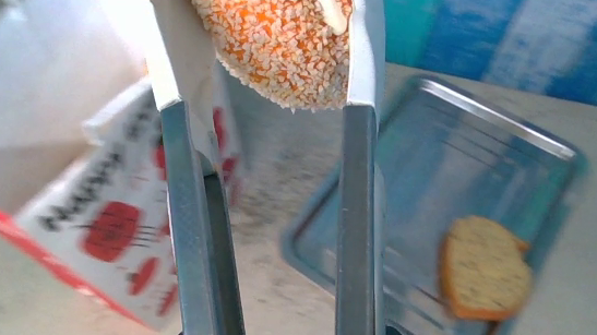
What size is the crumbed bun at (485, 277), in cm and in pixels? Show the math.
Actual span ≈ 11.2 cm
Opposite edges: (483, 319), (489, 219)
Span in the image = √((489 − 483)² + (319 − 219)²) = 100 px
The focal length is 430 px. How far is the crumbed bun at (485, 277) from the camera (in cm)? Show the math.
Distance from the camera = focal length × actual span / span in the image = 430 × 11.2 / 100 = 48.2 cm
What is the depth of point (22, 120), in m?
0.350
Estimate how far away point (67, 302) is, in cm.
47.5
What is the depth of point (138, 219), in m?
0.328
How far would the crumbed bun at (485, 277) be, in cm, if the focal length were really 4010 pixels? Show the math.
Distance from the camera = focal length × actual span / span in the image = 4010 × 11.2 / 100 = 449.1 cm
